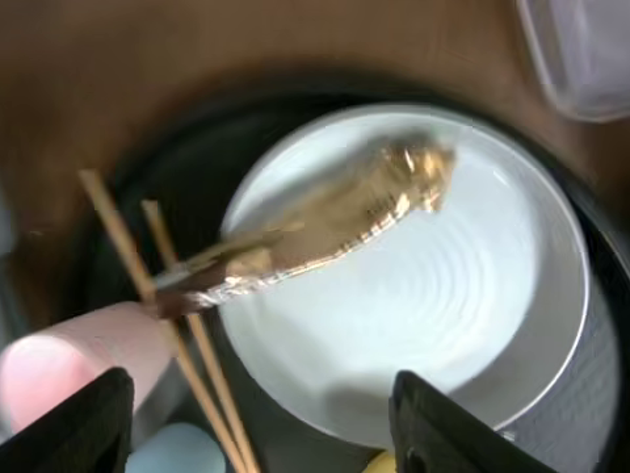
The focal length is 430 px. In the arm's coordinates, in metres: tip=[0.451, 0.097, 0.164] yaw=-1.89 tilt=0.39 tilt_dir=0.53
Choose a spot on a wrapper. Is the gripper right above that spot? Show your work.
Wrapper: at (328, 224)
Where the gripper would land: (339, 255)
Offset right in the image ≈ -0.008 m
Offset up in the image ≈ 0.016 m
Image right, in the arm's axes = (cos(yaw), sin(yaw)) = (cos(-1.89), sin(-1.89)) = (-0.314, -0.949)
Image up, in the arm's axes = (-sin(yaw), cos(yaw)) = (0.949, -0.314)
Move = offset right × image right + offset up × image up = -0.008 × (-0.314, -0.949) + 0.016 × (0.949, -0.314) = (0.018, 0.003) m
Goal = tip + move = (0.451, 0.097) + (0.018, 0.003) = (0.469, 0.100) m
Distance to move = √(0.018² + 0.003²) = 0.018 m
Lined up (within 0.02 m)? 0.018 < 0.02, so yes
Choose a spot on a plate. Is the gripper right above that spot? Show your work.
Plate: at (420, 317)
Where the gripper would land: (339, 255)
Offset right in the image ≈ 0.046 m
Offset up in the image ≈ -0.038 m
Image right, in the arm's axes = (cos(yaw), sin(yaw)) = (cos(-1.89), sin(-1.89)) = (-0.314, -0.949)
Image up, in the arm's axes = (-sin(yaw), cos(yaw)) = (0.949, -0.314)
Move = offset right × image right + offset up × image up = 0.046 × (-0.314, -0.949) + (-0.038) × (0.949, -0.314) = (-0.051, -0.032) m
Goal = tip + move = (0.451, 0.097) + (-0.051, -0.032) = (0.400, 0.065) m
Distance to move = √((-0.051)² + (-0.032)²) = 0.060 m
Lined up (within 0.02 m)? 0.060 ≥ 0.02, so no
